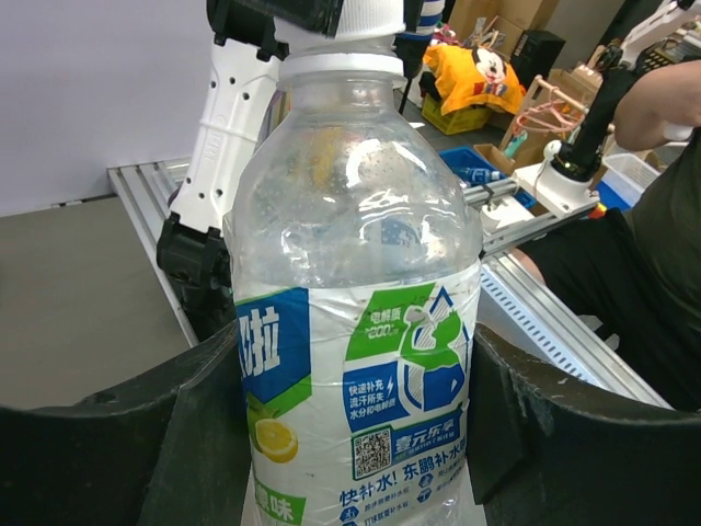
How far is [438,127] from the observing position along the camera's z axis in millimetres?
2810

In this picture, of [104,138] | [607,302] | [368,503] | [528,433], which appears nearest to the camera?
[528,433]

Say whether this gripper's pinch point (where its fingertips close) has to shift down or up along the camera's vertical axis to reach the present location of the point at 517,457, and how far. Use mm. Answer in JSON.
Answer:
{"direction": "down", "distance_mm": 18}

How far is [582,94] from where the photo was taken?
7.771ft

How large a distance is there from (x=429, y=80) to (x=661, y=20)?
2.29 meters

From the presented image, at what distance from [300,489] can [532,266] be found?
31.76 inches

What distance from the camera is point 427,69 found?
2.74 metres

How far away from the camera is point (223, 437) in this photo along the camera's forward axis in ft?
0.33

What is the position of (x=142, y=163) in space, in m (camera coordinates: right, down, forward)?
(-0.366, -0.171, 0.729)

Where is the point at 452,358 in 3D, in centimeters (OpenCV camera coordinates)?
(2.3, 2.2, 10.0)

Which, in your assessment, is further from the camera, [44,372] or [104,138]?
[104,138]

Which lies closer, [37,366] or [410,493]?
[410,493]

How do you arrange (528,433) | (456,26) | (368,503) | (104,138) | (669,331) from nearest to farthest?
(528,433), (368,503), (104,138), (669,331), (456,26)

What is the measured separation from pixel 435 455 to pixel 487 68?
9.568 ft

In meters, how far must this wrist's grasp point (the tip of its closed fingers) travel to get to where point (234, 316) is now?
0.45

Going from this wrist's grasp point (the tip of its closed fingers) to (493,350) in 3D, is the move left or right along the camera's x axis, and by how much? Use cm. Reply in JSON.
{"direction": "right", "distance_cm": 3.2}

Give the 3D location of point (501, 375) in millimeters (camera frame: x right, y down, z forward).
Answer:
(31, 24, 91)

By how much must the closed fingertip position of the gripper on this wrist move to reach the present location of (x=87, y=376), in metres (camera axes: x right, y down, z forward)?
(-0.305, 0.108, 0.329)

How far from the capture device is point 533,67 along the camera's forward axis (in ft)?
10.01

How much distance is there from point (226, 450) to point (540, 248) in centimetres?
86.8

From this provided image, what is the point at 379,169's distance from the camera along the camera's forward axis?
0.09 m

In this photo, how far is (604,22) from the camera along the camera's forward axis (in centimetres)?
341.8

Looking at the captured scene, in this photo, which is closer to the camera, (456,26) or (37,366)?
(37,366)

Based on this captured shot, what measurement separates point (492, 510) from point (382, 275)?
0.06 meters

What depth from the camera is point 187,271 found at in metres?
0.47

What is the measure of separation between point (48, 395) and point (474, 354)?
512 millimetres

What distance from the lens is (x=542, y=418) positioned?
0.228ft
